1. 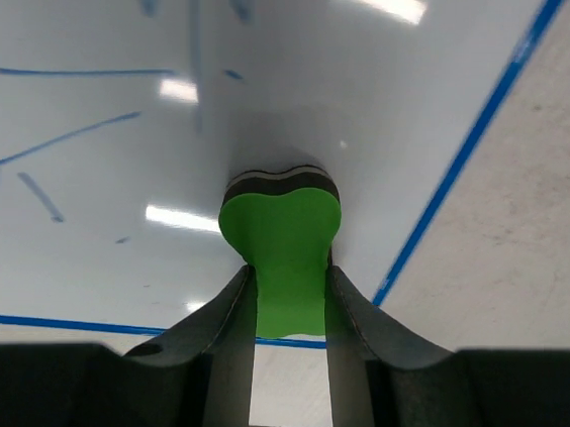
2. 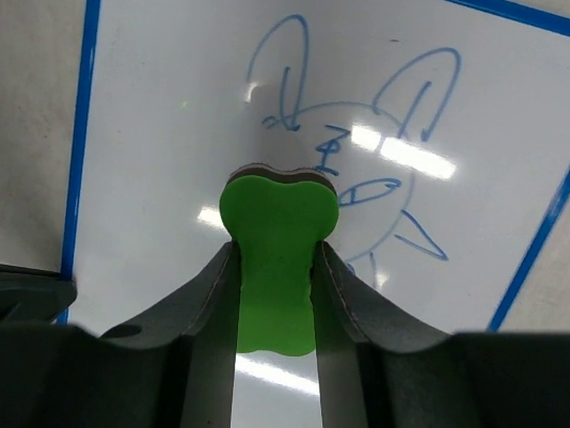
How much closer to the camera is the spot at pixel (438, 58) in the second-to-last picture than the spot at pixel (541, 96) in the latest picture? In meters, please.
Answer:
0.048 m
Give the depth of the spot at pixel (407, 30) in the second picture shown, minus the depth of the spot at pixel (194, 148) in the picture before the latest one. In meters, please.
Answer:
0.029 m
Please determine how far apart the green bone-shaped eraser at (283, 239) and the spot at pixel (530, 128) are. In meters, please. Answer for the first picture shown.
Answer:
About 0.100 m
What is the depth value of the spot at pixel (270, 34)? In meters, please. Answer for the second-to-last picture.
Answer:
About 0.118 m
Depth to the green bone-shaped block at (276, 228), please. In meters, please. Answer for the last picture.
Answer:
About 0.146 m
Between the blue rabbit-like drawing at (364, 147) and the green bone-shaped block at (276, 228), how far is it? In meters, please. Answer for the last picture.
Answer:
About 0.065 m
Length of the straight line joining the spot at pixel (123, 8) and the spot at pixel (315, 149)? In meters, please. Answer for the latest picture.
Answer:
About 0.101 m
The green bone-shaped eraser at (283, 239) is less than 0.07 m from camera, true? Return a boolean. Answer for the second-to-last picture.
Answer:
False
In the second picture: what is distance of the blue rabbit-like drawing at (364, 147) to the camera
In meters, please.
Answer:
About 0.186 m
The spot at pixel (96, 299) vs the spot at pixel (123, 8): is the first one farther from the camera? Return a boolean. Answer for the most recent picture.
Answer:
True
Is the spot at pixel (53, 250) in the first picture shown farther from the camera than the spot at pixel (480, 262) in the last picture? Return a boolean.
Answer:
False
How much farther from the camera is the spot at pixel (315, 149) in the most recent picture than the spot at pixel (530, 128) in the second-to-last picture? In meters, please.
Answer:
0.045 m
